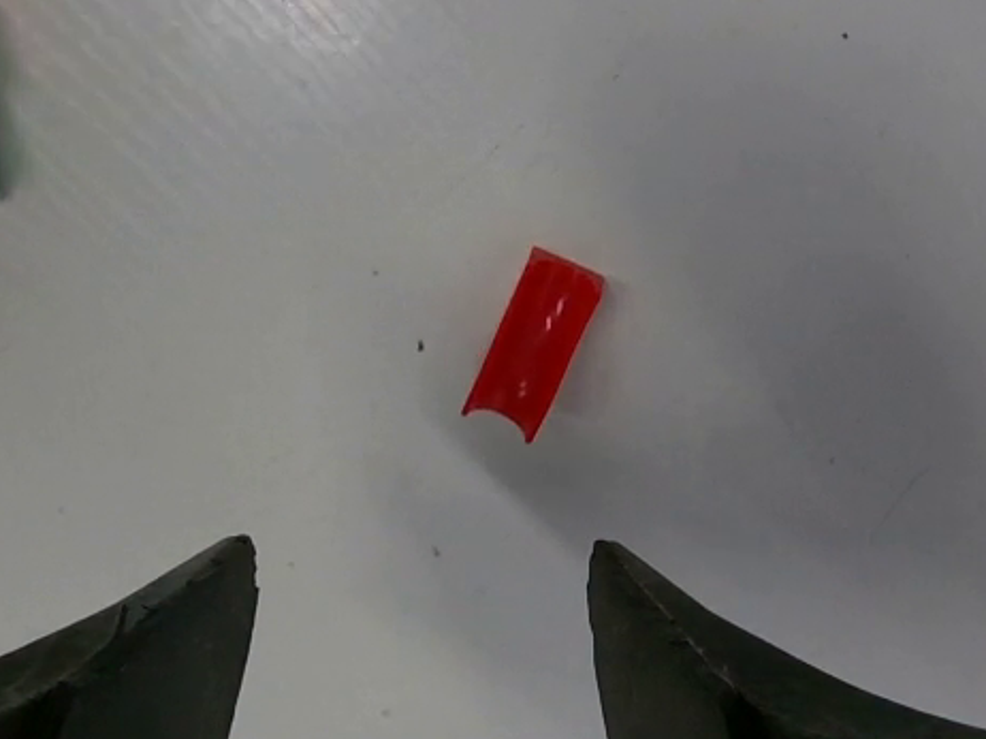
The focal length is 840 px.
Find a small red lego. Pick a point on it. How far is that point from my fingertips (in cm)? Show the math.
Where the fingertips would meet: pixel (418, 559), depth: about 14.9 cm
Small red lego: pixel (551, 308), depth: about 16.5 cm
Forward = object depth - fingertip depth = 16.5 - 14.9 = 1.6 cm
Right of the fingertips: about 2.6 cm
Down from the fingertips: about -4.7 cm
Straight-line distance = sqrt(forward^2 + right^2 + down^2) = sqrt(1.6^2 + 2.6^2 + (-4.7)^2) = 5.6 cm
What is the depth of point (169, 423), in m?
0.210
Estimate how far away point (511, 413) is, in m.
0.171
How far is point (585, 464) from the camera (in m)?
0.192
